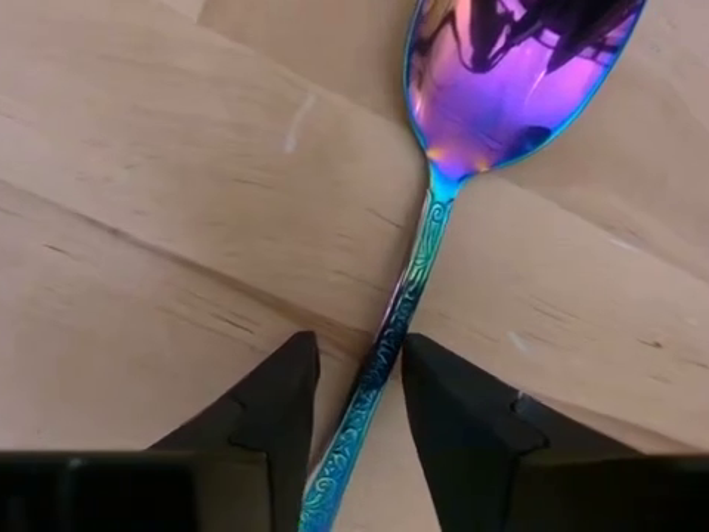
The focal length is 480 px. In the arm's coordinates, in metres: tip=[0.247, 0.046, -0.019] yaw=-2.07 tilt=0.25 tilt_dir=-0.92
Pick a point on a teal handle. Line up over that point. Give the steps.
Teal handle: at (402, 309)
Going straight down, the gripper lands at: (363, 348)
Error right in the image ≈ 0.005 m
Error up in the image ≈ 0.011 m
Image right, in the arm's axes = (cos(yaw), sin(yaw)) = (cos(-2.07), sin(-2.07)) = (-0.479, -0.878)
Image up, in the arm's axes = (-sin(yaw), cos(yaw)) = (0.878, -0.479)
Move = error right × image right + error up × image up = 0.005 × (-0.479, -0.878) + 0.011 × (0.878, -0.479) = (0.007, -0.010) m
New position = tip + move = (0.247, 0.046) + (0.007, -0.010) = (0.254, 0.036) m
Length of the move = √(0.007² + (-0.010)²) = 0.012 m
Already lined up (within 0.02 m)? 0.012 < 0.02, so yes
